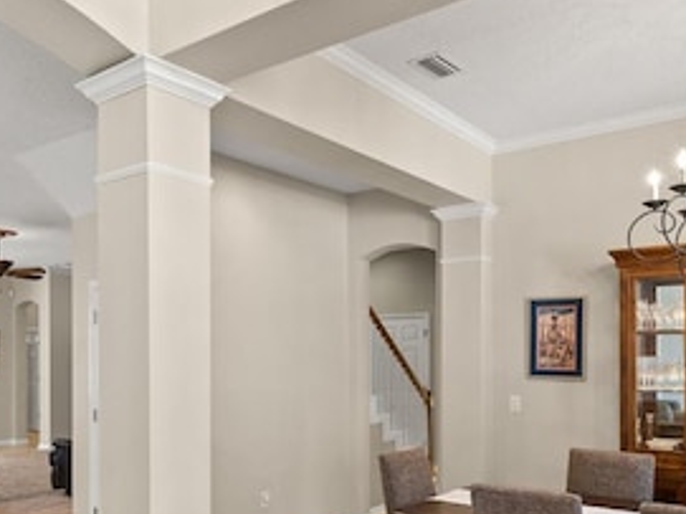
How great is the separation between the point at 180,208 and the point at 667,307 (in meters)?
3.14

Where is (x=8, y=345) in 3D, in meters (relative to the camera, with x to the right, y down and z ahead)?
(-5.52, 1.47, 11.11)

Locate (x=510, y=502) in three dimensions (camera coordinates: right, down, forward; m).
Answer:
(0.64, 0.96, 2.68)

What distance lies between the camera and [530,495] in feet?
8.69

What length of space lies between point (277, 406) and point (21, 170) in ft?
8.62

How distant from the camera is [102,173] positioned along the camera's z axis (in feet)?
9.45

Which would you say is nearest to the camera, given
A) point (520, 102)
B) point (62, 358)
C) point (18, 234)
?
point (520, 102)

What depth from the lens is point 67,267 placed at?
10223 mm

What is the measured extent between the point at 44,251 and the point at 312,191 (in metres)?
4.70

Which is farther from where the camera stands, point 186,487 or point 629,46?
point 629,46

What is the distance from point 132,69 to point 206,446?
1.52 metres

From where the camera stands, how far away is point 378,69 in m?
4.18

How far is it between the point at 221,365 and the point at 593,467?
2.46 m

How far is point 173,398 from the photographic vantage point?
2694mm

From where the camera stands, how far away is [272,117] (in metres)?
3.57

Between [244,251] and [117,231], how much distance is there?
91.8 inches

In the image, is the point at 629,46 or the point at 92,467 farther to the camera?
the point at 92,467

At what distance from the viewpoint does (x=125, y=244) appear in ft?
9.08

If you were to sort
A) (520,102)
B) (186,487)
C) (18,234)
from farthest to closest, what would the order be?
1. (18,234)
2. (520,102)
3. (186,487)

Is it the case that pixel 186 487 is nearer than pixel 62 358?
Yes

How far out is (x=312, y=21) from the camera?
8.49 feet

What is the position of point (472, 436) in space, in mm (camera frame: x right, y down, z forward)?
(929, 1334, 5112)

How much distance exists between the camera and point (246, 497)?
486 centimetres
